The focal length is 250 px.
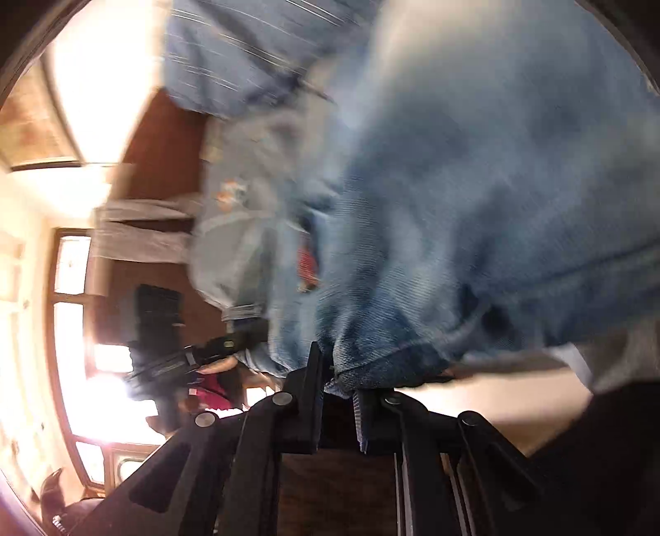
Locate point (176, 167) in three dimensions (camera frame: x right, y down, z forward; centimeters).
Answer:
(-53.2, -38.4, 68.5)

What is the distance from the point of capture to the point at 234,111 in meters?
0.568

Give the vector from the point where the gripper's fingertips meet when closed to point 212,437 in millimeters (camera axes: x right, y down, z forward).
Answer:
(-35, 8, -73)

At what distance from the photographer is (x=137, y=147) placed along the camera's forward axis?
60.1 cm

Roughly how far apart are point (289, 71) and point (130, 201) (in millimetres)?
643

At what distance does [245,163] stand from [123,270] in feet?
2.068

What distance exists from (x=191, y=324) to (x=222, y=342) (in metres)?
0.751

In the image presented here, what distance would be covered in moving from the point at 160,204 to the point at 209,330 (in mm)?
481

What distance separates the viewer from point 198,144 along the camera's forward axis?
2.326 ft

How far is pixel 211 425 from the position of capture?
0.060 metres

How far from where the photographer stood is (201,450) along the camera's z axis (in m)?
0.050

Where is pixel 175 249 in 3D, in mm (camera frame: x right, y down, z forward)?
(-548, -106, 760)

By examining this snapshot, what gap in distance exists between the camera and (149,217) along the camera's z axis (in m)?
0.681

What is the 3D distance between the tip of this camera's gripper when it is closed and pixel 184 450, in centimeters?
9.1

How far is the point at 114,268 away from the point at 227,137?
0.614 meters

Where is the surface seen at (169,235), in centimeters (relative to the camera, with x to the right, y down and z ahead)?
(-56.6, -15.4, 74.2)

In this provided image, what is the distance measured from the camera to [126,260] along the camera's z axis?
69.2 centimetres

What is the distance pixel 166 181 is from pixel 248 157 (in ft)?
1.401

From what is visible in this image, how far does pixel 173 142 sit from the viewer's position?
0.665 m

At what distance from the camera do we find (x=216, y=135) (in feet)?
2.082
